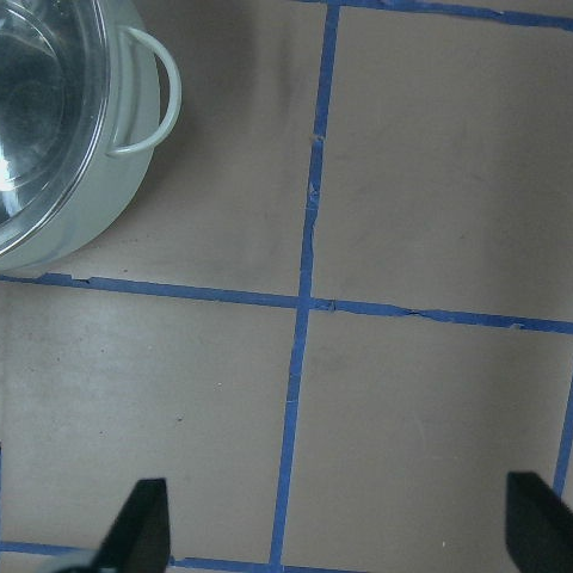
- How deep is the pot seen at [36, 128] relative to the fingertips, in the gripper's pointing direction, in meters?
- 0.246m forward.
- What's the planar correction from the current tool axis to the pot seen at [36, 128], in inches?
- Move the gripper 7.6in left and 5.6in up.
